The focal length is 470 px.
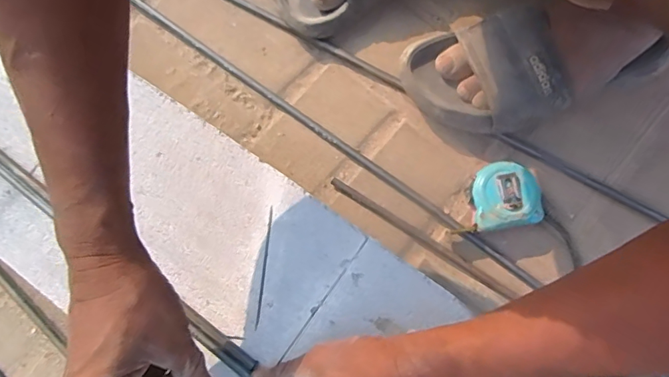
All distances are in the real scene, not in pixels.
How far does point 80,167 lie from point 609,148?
19.17 inches

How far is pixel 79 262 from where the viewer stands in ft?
0.93

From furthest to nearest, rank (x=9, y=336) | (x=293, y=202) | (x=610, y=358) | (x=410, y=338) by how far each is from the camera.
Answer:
(x=9, y=336)
(x=293, y=202)
(x=410, y=338)
(x=610, y=358)

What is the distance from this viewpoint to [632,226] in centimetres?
46.6

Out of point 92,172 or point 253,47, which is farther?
point 253,47

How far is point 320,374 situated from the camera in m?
0.33

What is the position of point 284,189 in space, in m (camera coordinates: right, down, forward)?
(-0.044, 0.001, 0.423)

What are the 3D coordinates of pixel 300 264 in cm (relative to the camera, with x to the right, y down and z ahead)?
(-2.9, 6.5, 40.5)

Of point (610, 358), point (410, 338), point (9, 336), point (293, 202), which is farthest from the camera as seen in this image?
point (9, 336)

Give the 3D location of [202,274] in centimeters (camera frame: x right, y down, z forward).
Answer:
(-11.4, 7.4, 40.5)

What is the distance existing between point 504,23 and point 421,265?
0.25 meters

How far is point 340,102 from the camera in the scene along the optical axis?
52.6 cm

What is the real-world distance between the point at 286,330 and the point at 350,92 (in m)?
0.27

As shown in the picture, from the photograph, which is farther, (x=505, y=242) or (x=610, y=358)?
(x=505, y=242)

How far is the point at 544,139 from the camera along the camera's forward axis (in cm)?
49.2

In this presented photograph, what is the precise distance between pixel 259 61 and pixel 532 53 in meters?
0.29

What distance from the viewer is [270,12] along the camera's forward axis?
548mm

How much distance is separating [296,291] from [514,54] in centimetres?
30.3

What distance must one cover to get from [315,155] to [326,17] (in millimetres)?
150

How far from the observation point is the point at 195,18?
549 millimetres

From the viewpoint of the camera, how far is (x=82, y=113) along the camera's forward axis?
10.78 inches

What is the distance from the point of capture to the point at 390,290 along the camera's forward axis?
1.309ft

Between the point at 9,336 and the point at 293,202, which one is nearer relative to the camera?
the point at 293,202
